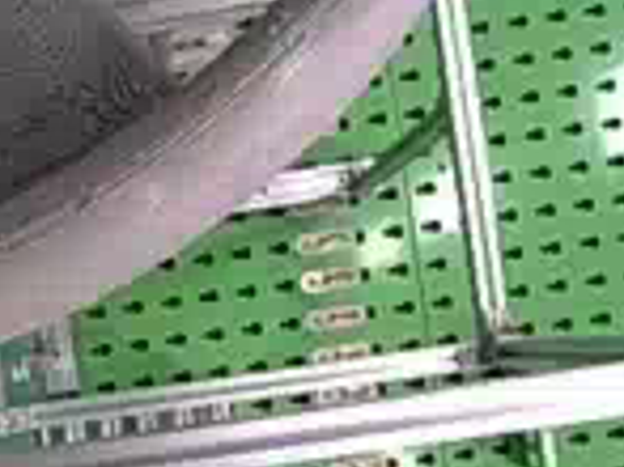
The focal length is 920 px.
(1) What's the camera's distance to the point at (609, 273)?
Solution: Roughly 1.296 meters
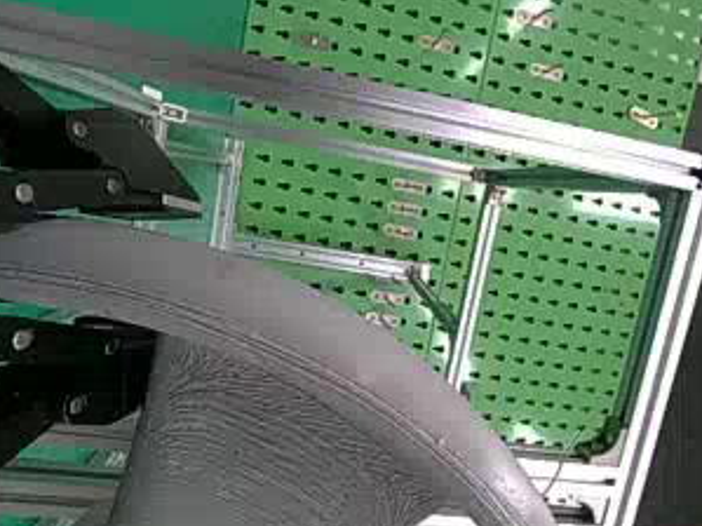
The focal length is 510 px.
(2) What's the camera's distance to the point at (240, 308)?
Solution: Roughly 0.099 meters
